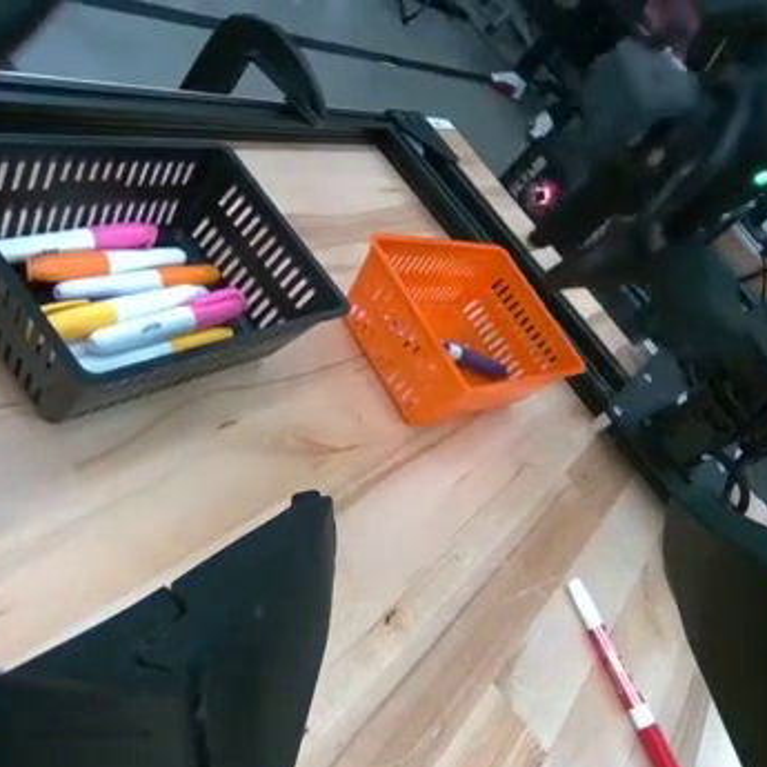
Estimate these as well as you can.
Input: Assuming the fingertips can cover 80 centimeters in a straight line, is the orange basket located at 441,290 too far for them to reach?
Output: no
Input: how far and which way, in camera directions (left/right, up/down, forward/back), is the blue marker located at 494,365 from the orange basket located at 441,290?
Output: right: 3.8 centimeters; down: 5.4 centimeters; back: 0.1 centimeters
